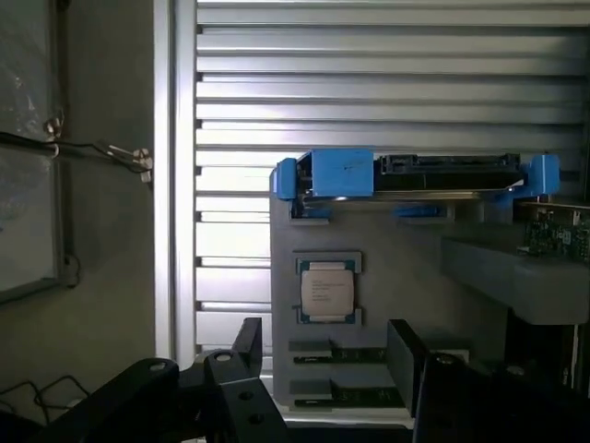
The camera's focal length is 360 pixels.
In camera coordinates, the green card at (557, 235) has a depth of 247 millimeters.
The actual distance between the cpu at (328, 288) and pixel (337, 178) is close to 161 millimeters.
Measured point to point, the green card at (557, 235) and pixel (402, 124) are 143 millimeters apart.
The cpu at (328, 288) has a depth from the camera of 296 millimeters.
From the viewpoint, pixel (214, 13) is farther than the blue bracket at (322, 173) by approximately 155 millimeters.
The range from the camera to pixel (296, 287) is 309 millimeters.
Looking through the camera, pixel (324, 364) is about 287 millimeters away.
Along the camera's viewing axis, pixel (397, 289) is 307 millimeters out.
